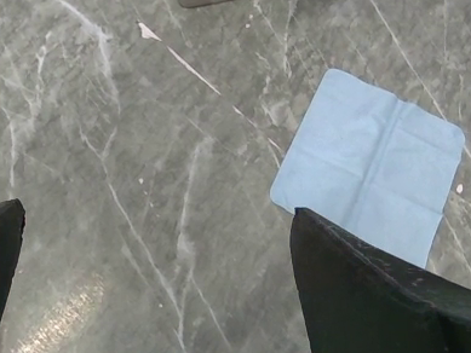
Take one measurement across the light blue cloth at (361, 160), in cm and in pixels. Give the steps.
True size ≈ 13.3 cm
Endpoints: (296, 133), (446, 196)
Size in the image = √((446 - 296)² + (196 - 133)²) = 163 px
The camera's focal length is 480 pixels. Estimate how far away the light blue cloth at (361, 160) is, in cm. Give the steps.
Depth = focal length × true size / size in the image = 480 × 13.3 / 163 = 39.2 cm
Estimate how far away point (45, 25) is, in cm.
41.2
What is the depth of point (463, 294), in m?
0.083
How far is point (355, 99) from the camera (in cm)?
41.0
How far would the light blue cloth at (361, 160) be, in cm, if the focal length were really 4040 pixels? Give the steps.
Depth = focal length × true size / size in the image = 4040 × 13.3 / 163 = 329.6 cm
